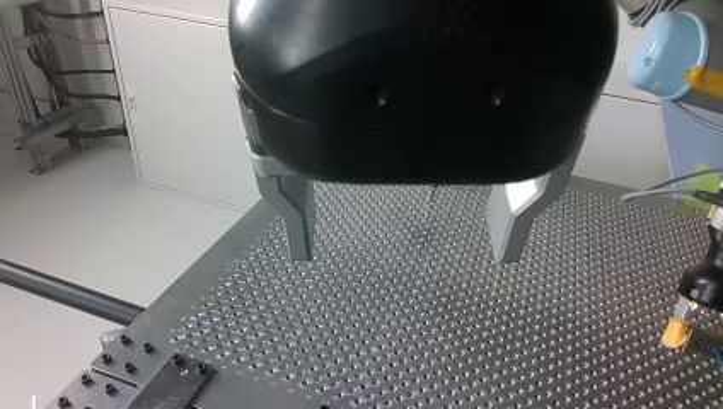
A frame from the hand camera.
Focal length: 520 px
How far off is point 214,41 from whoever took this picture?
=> 165.3 cm
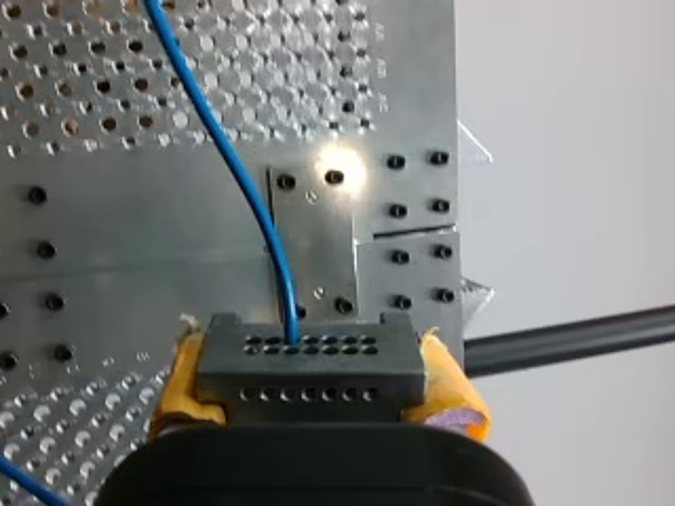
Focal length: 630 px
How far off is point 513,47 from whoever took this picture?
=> 42.7 cm
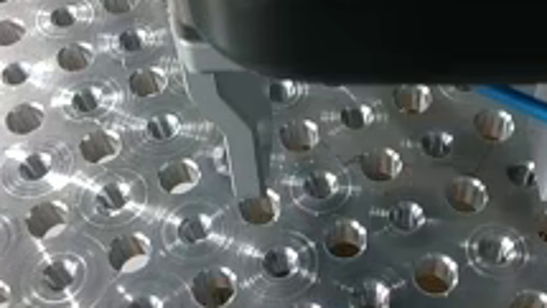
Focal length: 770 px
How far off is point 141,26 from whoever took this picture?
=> 20.0 cm
